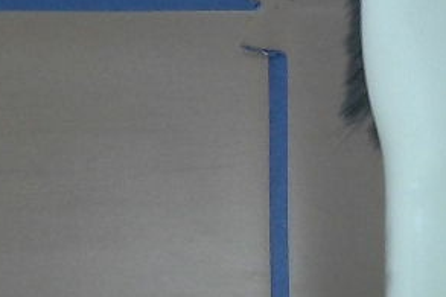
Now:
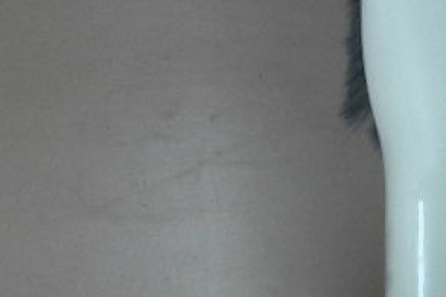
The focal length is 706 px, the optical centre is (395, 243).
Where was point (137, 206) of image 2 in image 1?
[21, 234]
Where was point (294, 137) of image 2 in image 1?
[164, 179]
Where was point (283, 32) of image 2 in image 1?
[160, 89]
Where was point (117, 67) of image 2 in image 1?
[15, 113]
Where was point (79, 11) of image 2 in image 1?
out of view
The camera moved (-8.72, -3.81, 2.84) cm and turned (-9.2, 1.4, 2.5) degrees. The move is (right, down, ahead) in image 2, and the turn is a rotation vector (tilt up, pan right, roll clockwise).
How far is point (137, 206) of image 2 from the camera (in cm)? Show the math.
In image 1: (21, 234)
Lens distortion: small
Corrected for the turn = (21, 234) rotated by (9.2, -1.4, -2.5) degrees = (-9, 136)
Parallax in x = -9 - 137 = -146 px
Pixels from centre = -9 - 395 = -404 px
Depth = (focal length * move right - pixels from centre * move ahead) / parallax = (706 * (-8.72) - (-404) * 2.84) / (-146) = (-6156.32 - (-1147.36)) / (-146) = -5008.96 / (-146) = 34.3 cm
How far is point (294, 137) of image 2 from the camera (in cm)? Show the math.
In image 1: (164, 179)
Lens distortion: small
Corrected for the turn = (164, 179) rotated by (9.2, -1.4, -2.5) degrees = (133, 72)
Parallax in x = 133 - 294 = -161 px
Pixels from centre = 133 - 395 = -262 px
Depth = (focal length * move right - pixels from centre * move ahead) / parallax = (706 * (-8.72) - (-262) * 2.84) / (-161) = (-6156.32 - (-744.08)) / (-161) = -5412.24 / (-161) = 33.6 cm
